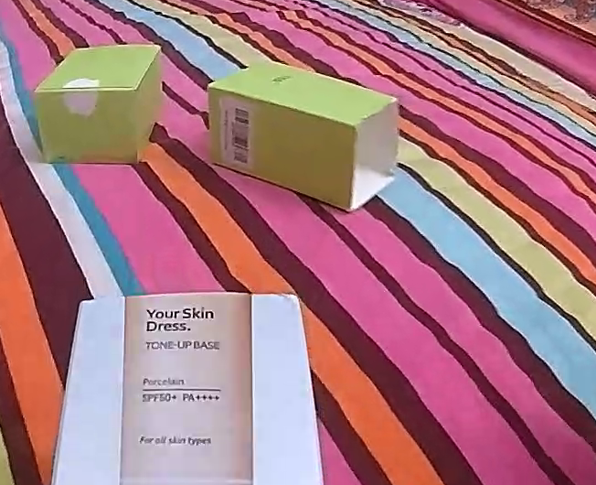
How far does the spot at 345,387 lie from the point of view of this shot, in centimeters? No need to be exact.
roughly 19 cm
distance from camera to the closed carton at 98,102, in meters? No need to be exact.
roughly 0.28 m
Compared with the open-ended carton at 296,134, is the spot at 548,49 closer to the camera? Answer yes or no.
no
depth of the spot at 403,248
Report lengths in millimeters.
roughly 264 mm
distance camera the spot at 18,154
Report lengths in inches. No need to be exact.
roughly 12 in
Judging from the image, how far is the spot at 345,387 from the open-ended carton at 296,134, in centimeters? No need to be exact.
roughly 13 cm
